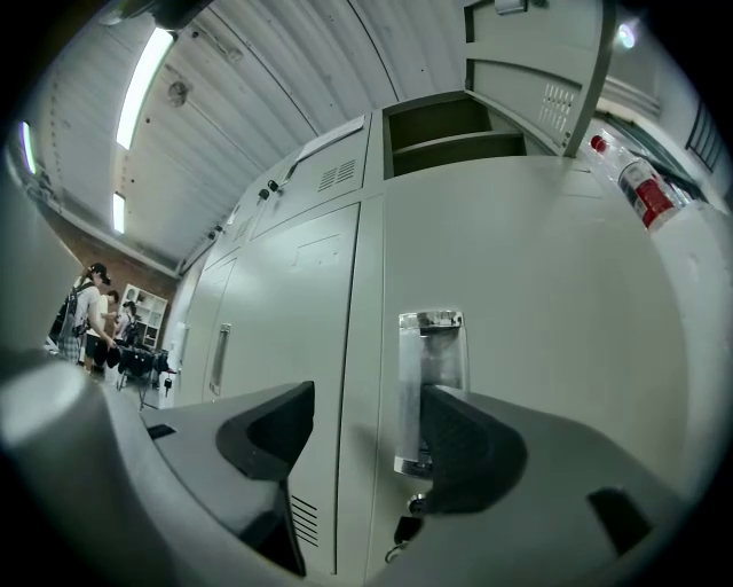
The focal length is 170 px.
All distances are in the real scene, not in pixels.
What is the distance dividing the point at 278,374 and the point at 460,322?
167mm

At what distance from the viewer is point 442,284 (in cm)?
12.0

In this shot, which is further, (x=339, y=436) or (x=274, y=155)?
(x=274, y=155)

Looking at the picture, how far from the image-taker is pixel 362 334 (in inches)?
5.25

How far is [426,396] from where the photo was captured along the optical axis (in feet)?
0.27

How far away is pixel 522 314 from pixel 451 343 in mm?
52

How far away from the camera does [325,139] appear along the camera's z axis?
380 mm

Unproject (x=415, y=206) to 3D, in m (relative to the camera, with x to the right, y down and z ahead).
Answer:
(0.049, -0.092, 0.158)

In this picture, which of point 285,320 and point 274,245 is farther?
point 274,245

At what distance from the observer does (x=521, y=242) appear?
104mm

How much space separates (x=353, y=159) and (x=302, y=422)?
35.3 cm

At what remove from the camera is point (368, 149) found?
0.25 m

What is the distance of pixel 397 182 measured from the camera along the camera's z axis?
182mm

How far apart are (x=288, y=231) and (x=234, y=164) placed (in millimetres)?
2101

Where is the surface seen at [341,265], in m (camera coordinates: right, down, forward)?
(-0.024, -0.033, 0.168)

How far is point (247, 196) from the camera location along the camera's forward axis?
1.635 ft

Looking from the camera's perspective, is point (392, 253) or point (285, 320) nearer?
point (392, 253)
